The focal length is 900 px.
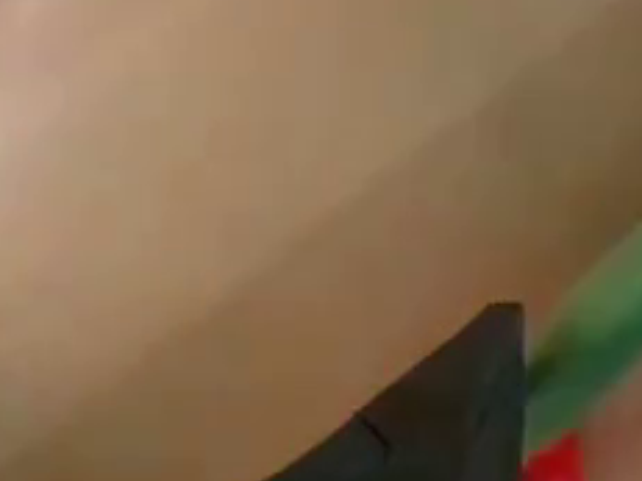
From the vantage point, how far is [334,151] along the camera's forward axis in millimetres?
120

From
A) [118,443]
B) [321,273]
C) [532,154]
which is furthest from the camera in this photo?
[118,443]

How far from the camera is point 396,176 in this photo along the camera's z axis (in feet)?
0.396

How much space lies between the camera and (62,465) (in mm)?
180

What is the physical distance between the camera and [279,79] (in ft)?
0.377

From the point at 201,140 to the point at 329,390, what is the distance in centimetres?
5.0

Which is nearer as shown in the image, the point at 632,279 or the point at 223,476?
the point at 632,279

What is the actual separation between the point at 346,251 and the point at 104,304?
0.041m

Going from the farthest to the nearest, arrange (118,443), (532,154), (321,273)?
1. (118,443)
2. (321,273)
3. (532,154)

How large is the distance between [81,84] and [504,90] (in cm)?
5.4

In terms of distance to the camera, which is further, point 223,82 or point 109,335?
point 109,335

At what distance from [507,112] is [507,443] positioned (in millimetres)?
42

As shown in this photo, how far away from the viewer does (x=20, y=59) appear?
0.122 metres

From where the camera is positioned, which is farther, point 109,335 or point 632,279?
point 109,335

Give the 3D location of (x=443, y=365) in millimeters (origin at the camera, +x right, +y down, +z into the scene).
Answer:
(11, 12, 83)

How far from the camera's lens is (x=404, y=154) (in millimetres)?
118

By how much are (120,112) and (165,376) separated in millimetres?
51

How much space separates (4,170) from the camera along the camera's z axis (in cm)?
13.4

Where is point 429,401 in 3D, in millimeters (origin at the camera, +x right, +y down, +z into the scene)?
(9, 13, 75)

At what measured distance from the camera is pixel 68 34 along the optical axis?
118 millimetres

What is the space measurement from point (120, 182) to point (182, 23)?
2.8cm

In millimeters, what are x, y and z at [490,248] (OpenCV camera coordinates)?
(24, 1, 125)

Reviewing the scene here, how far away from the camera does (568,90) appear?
0.106 metres
